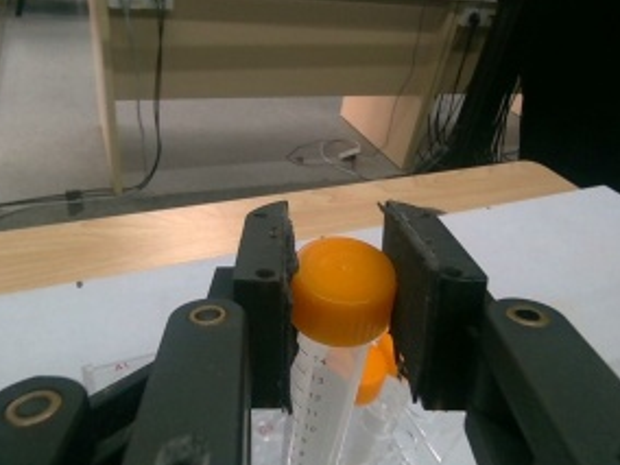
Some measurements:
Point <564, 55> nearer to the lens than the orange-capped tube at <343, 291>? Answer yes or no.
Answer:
no
